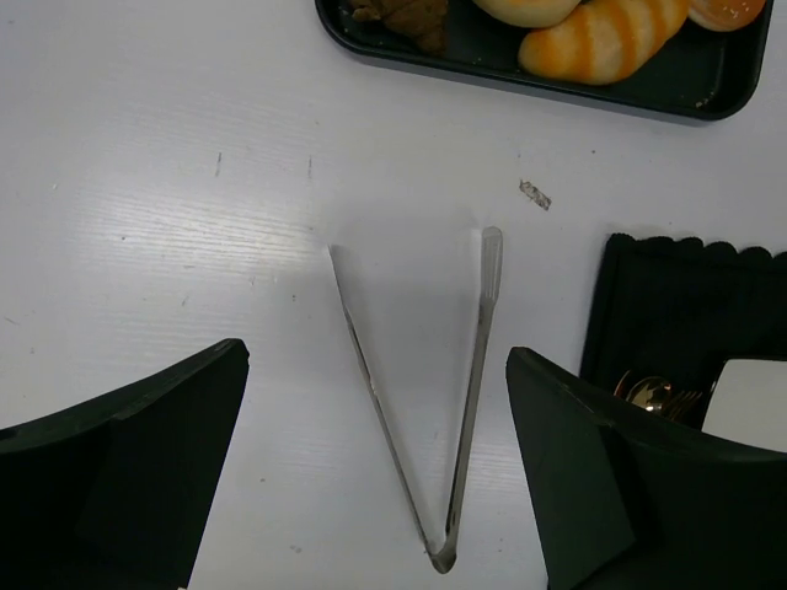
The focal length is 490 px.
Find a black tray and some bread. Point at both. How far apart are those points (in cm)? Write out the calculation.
Black tray: pixel (703, 76), depth ≈ 38.9 cm
Bread: pixel (608, 37), depth ≈ 33.7 cm
Difference in the image plane ≈ 10.1 cm
Depth difference = 38.9 − 33.7 = 5.2 cm
Distance = √(difference in the image plane² + depth difference²) = √(10.1² + 5.2²) = 11.4 cm
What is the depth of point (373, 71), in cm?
35.4
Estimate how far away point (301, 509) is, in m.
0.380
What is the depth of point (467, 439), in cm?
39.3
